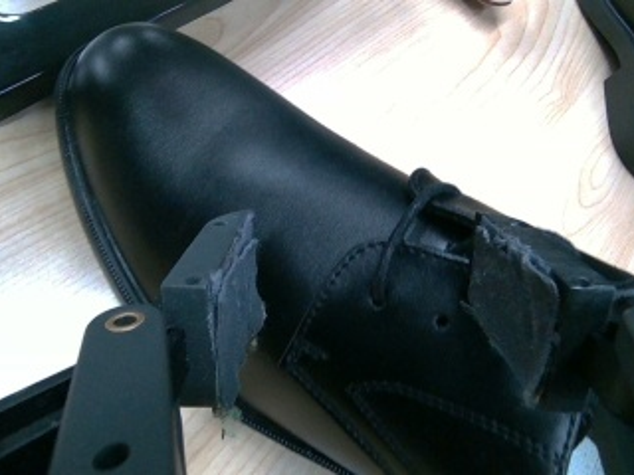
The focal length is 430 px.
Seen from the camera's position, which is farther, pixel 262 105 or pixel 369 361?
pixel 262 105

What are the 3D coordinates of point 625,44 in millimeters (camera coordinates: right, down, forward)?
(229, -144, 315)

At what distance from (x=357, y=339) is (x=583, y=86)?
0.32 m

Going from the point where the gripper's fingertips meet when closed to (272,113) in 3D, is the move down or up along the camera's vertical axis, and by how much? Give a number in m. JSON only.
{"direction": "up", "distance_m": 0.044}

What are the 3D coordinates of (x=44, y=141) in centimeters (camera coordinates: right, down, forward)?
(-11.1, -3.9, 17.5)

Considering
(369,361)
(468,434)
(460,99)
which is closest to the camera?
(468,434)

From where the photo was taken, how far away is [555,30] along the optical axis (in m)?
0.34

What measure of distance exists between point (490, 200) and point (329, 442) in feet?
0.60

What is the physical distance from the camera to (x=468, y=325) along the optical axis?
0.10 metres

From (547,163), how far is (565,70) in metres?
0.10

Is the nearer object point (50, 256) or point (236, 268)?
point (236, 268)

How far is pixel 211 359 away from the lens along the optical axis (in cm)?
7.4

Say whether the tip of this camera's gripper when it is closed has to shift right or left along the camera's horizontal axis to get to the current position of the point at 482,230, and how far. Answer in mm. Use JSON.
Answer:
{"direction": "right", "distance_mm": 25}

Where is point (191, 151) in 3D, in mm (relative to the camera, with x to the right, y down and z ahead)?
(-41, -28, 142)

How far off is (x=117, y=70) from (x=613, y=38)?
0.36 meters

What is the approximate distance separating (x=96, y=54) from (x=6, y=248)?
0.254 ft

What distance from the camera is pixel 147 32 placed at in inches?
6.15

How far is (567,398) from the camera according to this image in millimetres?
75

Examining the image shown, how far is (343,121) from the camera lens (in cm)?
23.1

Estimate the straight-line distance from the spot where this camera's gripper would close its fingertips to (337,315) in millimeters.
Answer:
22

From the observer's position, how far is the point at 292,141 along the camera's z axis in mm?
135

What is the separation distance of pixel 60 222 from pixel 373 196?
0.12 meters

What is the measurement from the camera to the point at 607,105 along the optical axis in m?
0.32

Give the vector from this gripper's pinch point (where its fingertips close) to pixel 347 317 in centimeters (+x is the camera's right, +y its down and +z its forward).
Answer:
(-0.2, 2.0, 0.9)

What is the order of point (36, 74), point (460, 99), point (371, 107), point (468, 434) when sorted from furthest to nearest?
point (460, 99)
point (371, 107)
point (36, 74)
point (468, 434)

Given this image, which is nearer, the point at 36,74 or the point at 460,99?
the point at 36,74

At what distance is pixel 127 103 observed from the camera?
0.481ft
